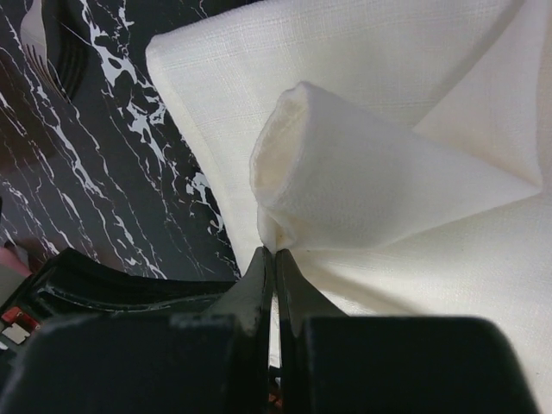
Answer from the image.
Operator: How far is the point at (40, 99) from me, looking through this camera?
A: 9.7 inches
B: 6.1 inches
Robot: A
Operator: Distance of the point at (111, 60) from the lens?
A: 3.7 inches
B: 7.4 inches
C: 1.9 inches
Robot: B
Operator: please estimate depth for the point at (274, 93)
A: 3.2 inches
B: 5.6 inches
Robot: B
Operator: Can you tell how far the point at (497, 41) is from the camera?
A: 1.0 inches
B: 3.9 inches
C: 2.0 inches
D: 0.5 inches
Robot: B
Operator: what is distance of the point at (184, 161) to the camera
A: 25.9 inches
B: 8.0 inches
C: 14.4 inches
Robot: B
